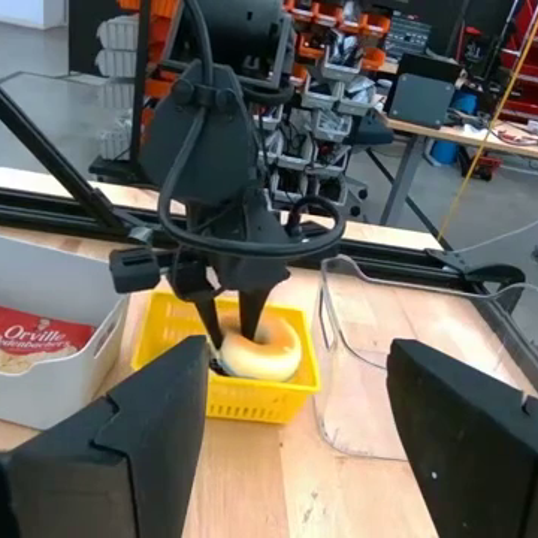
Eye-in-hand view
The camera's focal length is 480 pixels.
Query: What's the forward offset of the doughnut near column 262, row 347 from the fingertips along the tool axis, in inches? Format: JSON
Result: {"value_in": 10.4}
